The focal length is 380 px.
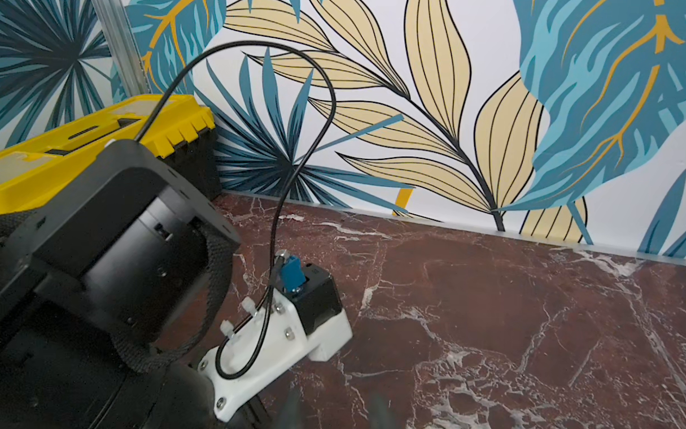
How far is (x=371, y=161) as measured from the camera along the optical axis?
61.3 centimetres

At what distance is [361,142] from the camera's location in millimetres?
603

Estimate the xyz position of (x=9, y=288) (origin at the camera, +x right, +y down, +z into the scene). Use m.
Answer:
(-0.115, 0.024, 0.130)

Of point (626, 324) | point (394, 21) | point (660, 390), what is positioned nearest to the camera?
point (660, 390)

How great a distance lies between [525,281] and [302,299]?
1.138 feet

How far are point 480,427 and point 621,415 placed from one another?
0.117 m

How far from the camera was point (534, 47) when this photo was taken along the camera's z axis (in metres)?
0.452

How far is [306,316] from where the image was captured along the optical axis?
222 mm

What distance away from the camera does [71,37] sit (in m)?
0.618

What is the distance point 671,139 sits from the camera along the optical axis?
44.4cm

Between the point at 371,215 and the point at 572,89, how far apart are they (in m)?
0.316

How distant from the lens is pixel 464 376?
377 millimetres

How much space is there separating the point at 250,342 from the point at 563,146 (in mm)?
454

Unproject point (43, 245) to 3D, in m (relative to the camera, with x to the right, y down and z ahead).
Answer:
(-0.110, 0.010, 0.136)

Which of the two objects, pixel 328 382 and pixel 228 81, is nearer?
pixel 328 382

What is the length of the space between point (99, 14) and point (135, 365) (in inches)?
27.99

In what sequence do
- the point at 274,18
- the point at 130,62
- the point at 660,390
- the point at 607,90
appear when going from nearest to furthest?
the point at 660,390, the point at 607,90, the point at 274,18, the point at 130,62

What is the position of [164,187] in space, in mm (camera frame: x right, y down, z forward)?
(-72, -10, 151)

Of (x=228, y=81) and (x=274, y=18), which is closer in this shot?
(x=274, y=18)

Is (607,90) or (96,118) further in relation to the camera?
(96,118)

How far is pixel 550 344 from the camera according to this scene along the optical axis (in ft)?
1.296

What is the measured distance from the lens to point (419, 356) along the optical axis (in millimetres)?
398

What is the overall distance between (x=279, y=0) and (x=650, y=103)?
1.600 ft
